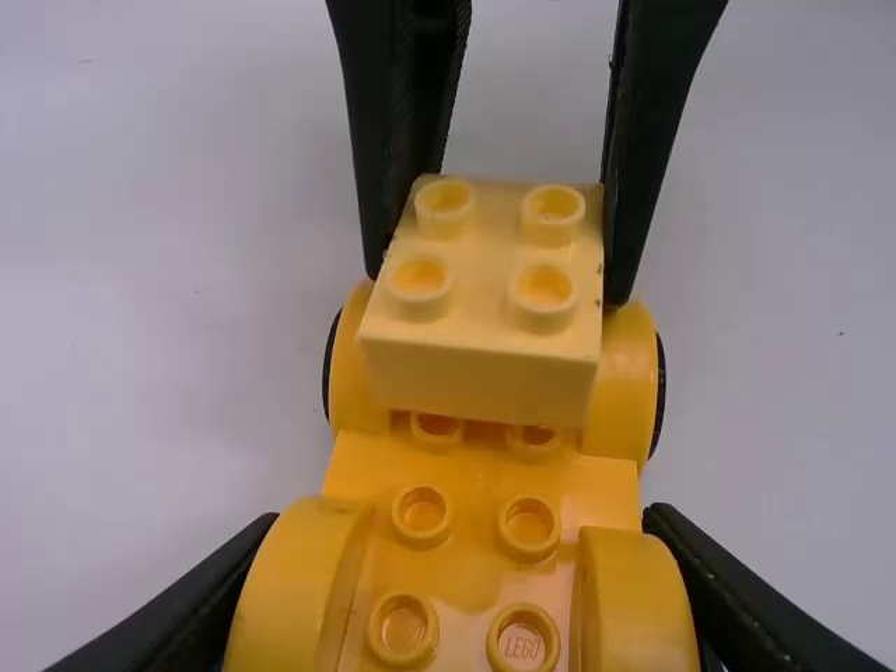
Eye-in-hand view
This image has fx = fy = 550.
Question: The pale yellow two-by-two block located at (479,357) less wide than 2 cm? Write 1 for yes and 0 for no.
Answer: 0

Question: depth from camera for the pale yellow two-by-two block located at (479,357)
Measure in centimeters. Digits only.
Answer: 7.4

